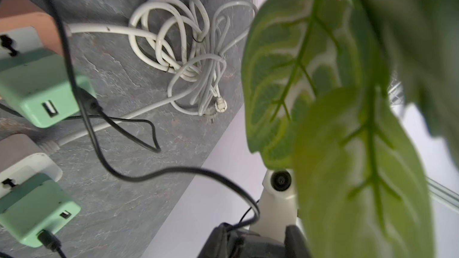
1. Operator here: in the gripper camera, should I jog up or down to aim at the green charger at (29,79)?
up
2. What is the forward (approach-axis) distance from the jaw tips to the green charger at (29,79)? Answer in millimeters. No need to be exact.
around 65 mm
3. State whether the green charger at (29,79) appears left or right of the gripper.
left
